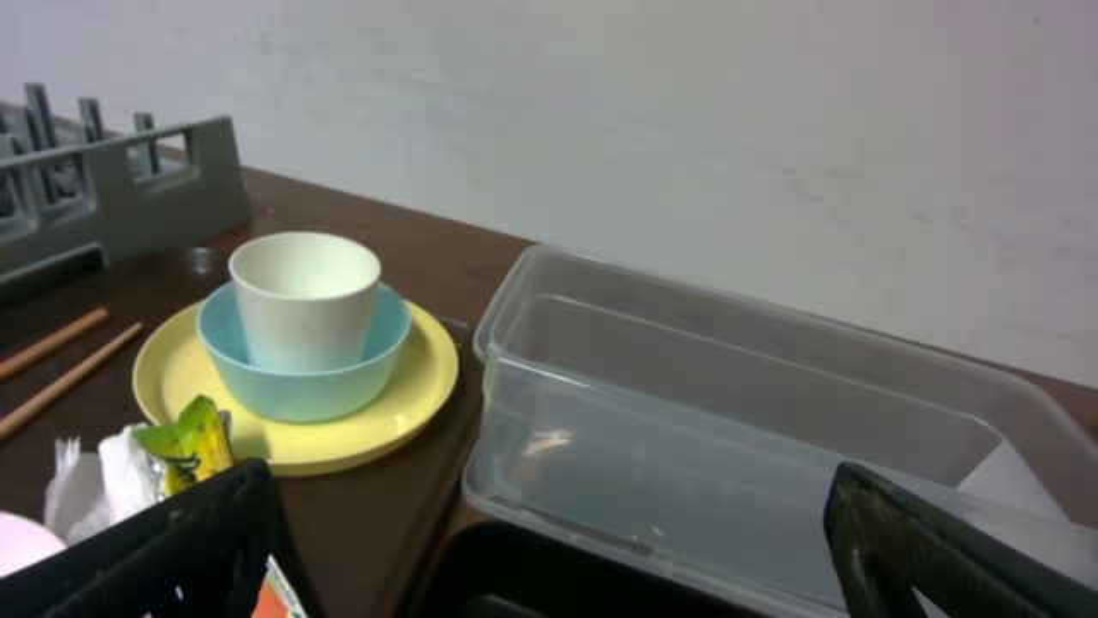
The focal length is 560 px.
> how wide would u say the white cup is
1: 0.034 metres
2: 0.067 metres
2
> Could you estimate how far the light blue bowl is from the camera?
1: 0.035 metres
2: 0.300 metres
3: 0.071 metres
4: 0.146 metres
2
